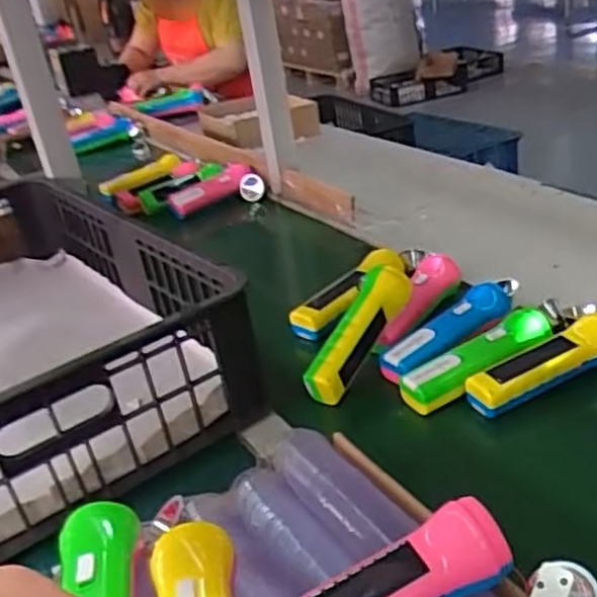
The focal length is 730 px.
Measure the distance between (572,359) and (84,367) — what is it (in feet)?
1.418

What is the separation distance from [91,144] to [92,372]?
1489 mm

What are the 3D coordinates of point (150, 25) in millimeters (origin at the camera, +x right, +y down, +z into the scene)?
(-529, -979, 2745)

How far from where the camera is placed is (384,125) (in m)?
2.346

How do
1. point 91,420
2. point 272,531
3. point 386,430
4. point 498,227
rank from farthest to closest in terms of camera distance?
point 498,227, point 386,430, point 91,420, point 272,531

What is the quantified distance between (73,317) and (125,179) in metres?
0.522

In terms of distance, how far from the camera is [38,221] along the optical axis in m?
1.118

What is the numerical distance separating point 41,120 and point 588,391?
83.3 centimetres

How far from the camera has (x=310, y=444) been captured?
0.586 metres

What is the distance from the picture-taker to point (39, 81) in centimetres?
107.4

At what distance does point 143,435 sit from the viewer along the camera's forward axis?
642 mm

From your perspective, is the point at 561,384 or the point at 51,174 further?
the point at 51,174

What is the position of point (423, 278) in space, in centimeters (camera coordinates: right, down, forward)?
(14.6, -2.3, 84.8)

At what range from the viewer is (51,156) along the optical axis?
1104 mm

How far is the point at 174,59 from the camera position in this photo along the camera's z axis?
2.739m

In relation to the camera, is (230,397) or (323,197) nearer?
(230,397)

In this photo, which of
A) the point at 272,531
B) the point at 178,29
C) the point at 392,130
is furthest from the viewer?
the point at 178,29

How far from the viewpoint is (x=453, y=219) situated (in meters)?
1.114

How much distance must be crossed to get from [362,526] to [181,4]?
2.347 meters

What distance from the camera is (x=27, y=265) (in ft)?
3.694

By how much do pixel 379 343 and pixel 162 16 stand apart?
216.8 centimetres

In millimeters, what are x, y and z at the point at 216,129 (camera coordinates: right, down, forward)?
(-182, -377, 1680)

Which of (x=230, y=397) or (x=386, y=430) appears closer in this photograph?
(x=230, y=397)
